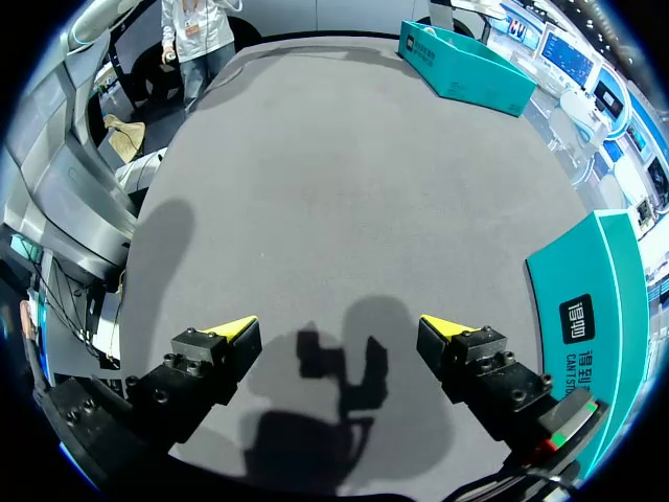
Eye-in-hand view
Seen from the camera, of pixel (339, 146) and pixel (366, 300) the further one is pixel (339, 146).
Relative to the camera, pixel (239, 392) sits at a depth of 18 cm.
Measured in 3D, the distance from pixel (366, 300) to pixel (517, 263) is 23 cm.
